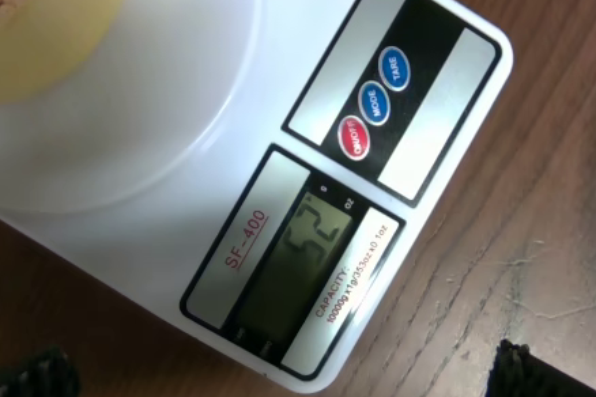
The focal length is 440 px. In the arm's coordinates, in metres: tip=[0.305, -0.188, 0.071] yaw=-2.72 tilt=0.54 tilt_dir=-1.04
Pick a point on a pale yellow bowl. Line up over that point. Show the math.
Pale yellow bowl: at (27, 55)
Going straight down, the gripper lands at: (294, 328)
Error right in the image ≈ -0.069 m
Error up in the image ≈ 0.078 m
Image right, in the arm's axes = (cos(yaw), sin(yaw)) = (cos(-2.72), sin(-2.72)) = (-0.912, -0.409)
Image up, in the arm's axes = (-sin(yaw), cos(yaw)) = (0.409, -0.912)
Move = error right * image right + error up * image up = -0.069 * (-0.912, -0.409) + 0.078 * (0.409, -0.912) = (0.095, -0.043) m
Target = tip + move = (0.305, -0.188) + (0.095, -0.043) = (0.400, -0.231) m
Distance to move = sqrt(0.095^2 + (-0.043)^2) = 0.104 m
Lined up already (within 0.02 m)? 0.104 >= 0.02, so no
